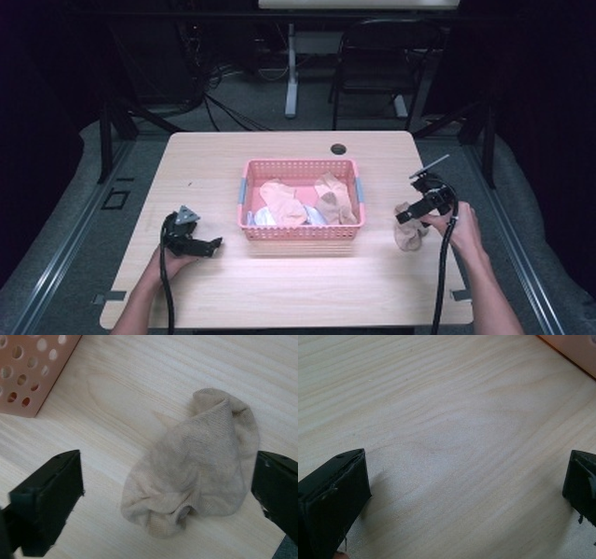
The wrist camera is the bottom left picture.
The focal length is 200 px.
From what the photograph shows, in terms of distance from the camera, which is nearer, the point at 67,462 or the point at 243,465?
the point at 67,462

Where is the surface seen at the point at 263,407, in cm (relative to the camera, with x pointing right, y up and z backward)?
(9.5, 3.3, -16.8)

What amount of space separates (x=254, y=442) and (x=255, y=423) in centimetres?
1.6

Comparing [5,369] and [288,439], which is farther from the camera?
[288,439]

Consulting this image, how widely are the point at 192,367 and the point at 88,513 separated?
15.9cm

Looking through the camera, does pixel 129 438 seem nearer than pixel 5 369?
No

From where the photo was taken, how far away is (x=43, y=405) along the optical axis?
0.187 m

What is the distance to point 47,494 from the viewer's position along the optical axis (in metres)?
0.065

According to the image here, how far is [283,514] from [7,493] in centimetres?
21.8

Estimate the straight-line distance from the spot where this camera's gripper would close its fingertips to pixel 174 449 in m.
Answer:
0.047

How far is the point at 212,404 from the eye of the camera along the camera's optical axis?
151 millimetres

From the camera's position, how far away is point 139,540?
176 mm

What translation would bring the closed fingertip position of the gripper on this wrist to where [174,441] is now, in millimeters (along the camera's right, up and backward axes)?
(11, 10, -42)

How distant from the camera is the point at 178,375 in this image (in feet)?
0.577

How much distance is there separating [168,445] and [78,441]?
0.083m

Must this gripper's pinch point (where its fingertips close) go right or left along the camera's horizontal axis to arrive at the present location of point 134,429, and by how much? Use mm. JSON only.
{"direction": "left", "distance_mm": 21}

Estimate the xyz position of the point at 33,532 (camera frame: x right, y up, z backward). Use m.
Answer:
(-0.035, -0.026, -0.062)

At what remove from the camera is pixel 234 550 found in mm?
168

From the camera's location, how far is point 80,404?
18.4 cm

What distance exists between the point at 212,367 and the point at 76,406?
12.4 cm

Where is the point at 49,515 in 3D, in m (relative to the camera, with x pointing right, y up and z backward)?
(-0.033, -0.022, -0.066)

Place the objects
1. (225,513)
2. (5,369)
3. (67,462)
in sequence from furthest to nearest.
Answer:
(225,513) > (5,369) > (67,462)

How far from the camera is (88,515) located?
0.181m

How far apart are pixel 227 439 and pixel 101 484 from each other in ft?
0.368

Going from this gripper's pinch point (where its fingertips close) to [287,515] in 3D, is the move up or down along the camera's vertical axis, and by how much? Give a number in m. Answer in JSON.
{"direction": "down", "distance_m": 0.019}

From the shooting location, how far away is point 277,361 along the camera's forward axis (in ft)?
0.551

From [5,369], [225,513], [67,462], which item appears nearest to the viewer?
[67,462]
